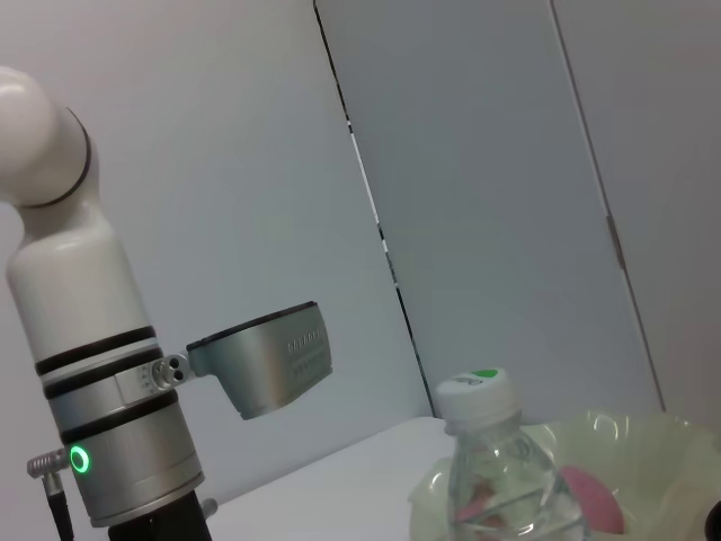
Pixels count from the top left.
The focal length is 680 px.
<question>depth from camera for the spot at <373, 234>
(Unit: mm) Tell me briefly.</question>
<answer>The spot at <373, 234> sits 913 mm from the camera.</answer>
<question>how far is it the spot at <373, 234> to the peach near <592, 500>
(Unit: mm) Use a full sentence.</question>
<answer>The estimated distance from the peach near <592, 500> to the spot at <373, 234> is 524 mm.</answer>
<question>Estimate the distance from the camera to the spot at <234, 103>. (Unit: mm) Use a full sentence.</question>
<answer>From where the picture was taken, the spot at <234, 103> is about 848 mm away.</answer>
